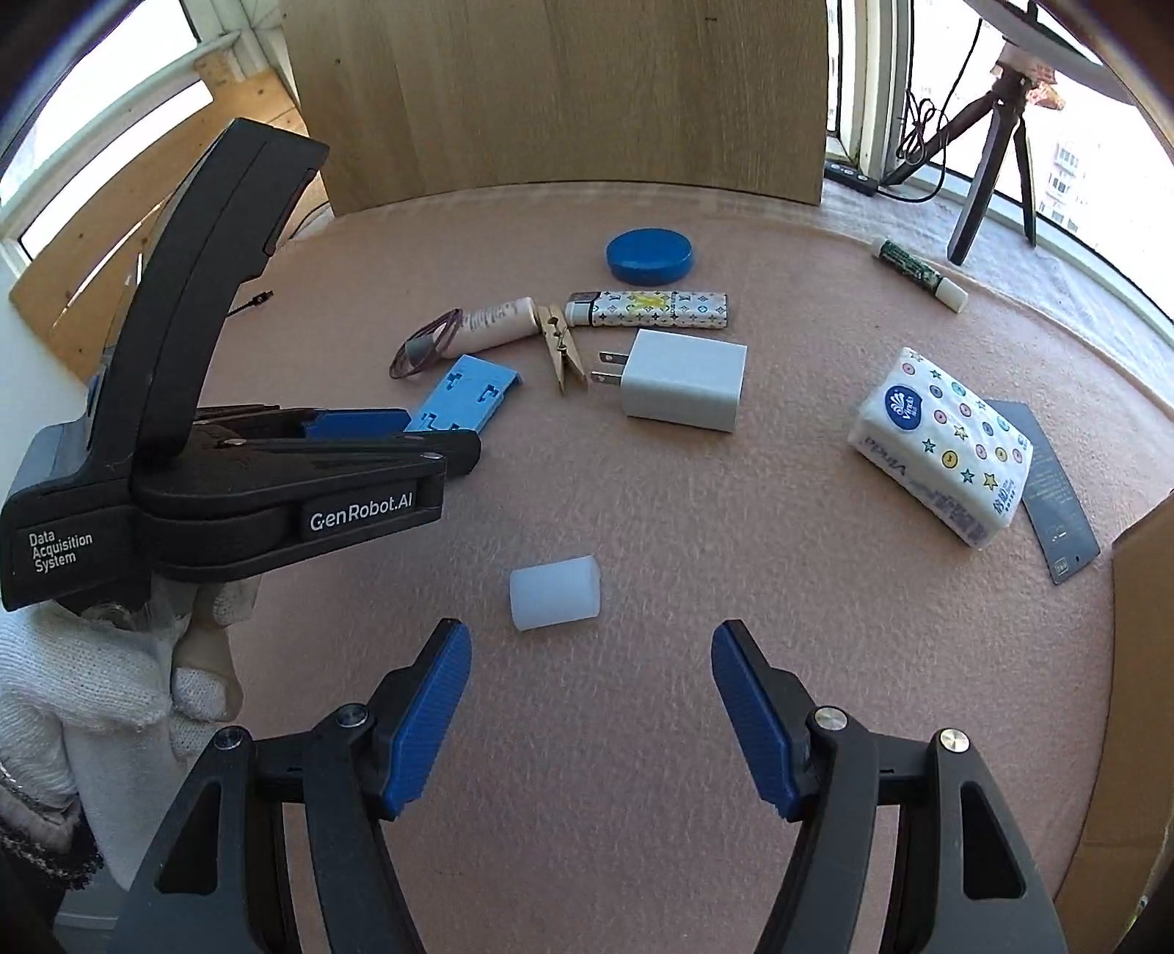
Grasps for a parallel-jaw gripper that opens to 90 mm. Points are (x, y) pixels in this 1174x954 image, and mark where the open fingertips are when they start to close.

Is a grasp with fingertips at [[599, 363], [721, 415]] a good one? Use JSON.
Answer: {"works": false, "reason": "finger_hits_object"}

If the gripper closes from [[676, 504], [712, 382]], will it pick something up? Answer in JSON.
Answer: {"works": false, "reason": "finger_hits_object"}

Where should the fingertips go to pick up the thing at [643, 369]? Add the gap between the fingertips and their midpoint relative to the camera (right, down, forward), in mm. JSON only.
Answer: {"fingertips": [[628, 336], [739, 469]], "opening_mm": 87, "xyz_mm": [37, -49, 184]}

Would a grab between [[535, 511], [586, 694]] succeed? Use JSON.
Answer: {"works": true}

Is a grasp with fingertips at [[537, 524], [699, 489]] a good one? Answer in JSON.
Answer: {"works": false, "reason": "misses"}

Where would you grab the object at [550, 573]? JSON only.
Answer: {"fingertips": [[494, 599], [624, 590]]}

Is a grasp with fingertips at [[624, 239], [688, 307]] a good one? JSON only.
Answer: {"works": false, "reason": "blocked"}

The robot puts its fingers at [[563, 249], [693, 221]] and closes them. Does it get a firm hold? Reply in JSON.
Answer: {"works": false, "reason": "misses"}

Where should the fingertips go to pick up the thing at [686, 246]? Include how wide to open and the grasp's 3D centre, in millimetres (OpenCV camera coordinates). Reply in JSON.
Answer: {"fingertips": [[591, 266], [710, 258]], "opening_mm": 71, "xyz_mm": [36, -146, 236]}

